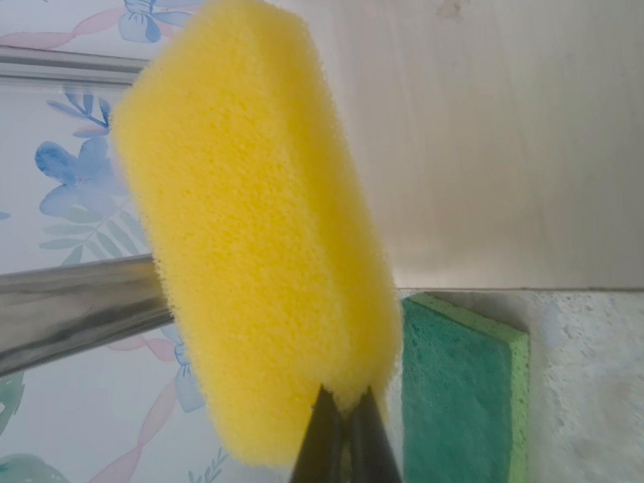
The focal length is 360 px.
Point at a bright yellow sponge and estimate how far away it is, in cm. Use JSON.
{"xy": [230, 145], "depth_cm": 8.7}
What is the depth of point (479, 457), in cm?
18.5
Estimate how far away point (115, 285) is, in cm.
14.2
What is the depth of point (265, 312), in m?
0.09
